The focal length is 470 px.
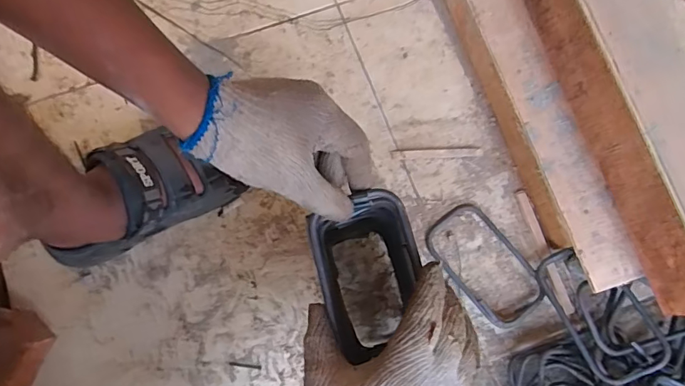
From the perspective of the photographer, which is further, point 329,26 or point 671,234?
point 329,26

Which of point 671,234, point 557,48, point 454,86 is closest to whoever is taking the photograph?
point 671,234

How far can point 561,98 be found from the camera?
545 mm

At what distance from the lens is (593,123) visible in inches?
19.88

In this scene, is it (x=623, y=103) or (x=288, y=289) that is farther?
(x=288, y=289)

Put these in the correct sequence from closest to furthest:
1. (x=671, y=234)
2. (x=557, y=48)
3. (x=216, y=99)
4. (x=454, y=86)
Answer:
1. (x=216, y=99)
2. (x=671, y=234)
3. (x=557, y=48)
4. (x=454, y=86)

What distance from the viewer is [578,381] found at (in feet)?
1.673

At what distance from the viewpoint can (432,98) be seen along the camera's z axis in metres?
0.616

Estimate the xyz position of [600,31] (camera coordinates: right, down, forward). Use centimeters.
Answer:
(26.5, -16.6, 48.1)

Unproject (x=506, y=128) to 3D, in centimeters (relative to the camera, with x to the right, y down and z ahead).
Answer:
(20.2, -8.0, 57.6)

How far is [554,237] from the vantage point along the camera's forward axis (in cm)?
55.0

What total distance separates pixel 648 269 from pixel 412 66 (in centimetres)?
36.4

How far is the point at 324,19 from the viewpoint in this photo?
63.5cm

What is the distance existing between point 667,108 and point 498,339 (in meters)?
0.309

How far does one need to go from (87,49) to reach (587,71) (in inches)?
18.42

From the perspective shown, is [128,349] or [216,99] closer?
[216,99]

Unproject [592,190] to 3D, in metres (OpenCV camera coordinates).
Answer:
(0.279, -0.003, 0.522)

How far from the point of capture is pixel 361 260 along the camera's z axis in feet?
1.862

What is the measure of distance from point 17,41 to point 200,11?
23.5 cm

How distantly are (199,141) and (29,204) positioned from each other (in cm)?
11.7

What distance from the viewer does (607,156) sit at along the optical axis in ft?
1.639

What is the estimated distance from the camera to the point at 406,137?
0.604 meters

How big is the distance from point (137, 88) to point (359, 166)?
168 mm
